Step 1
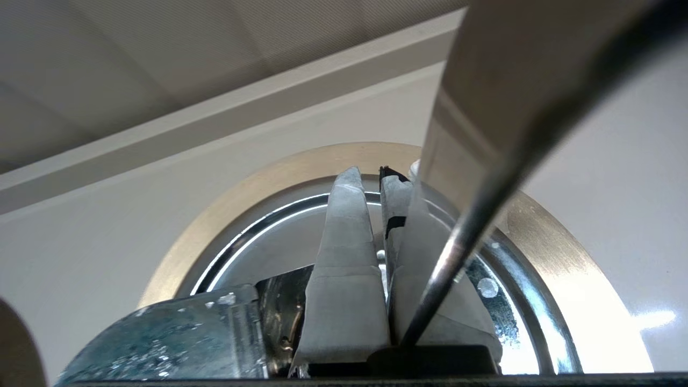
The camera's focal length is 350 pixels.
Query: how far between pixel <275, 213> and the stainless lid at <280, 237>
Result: 16 mm
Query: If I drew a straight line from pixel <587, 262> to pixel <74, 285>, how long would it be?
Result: 324 mm
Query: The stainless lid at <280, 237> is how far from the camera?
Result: 223 mm
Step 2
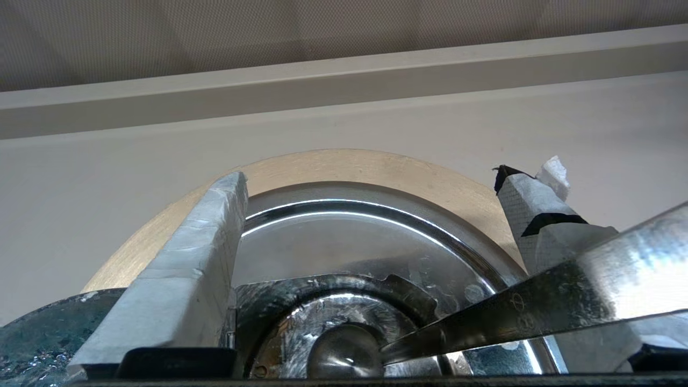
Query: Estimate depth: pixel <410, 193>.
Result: 197 mm
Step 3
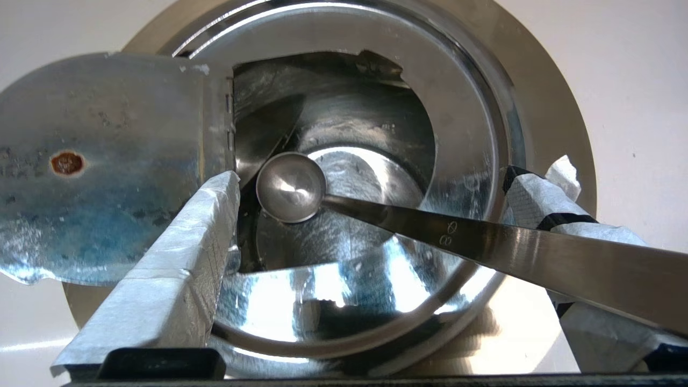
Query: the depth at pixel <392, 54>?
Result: 207 mm
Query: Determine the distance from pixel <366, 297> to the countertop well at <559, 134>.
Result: 130 mm
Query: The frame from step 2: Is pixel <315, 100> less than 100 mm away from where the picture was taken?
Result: no
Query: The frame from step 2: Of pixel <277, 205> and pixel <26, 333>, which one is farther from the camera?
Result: pixel <277, 205>
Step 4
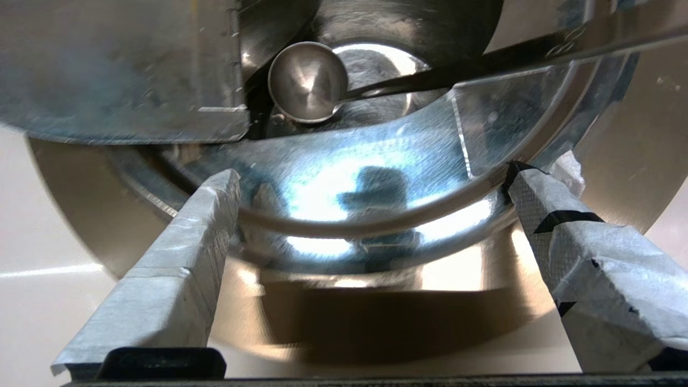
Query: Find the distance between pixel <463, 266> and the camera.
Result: 130 mm
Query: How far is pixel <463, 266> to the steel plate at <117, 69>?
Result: 154 mm
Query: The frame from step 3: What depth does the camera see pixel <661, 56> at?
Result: 186 mm
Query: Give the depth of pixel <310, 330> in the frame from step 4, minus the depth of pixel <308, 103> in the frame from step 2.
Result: -99 mm
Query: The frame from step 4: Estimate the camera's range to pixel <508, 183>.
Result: 119 mm
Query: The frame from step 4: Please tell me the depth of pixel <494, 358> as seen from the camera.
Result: 125 mm
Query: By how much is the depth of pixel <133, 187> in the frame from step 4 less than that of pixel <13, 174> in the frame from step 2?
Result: 72 mm
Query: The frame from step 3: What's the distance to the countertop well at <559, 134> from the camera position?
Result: 179 mm
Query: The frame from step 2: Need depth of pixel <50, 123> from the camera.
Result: 222 mm
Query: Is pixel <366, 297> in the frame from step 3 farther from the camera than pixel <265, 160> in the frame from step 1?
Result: no
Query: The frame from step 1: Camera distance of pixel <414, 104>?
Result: 246 mm
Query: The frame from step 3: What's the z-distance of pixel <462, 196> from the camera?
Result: 180 mm
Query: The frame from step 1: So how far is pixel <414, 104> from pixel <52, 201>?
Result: 286 mm
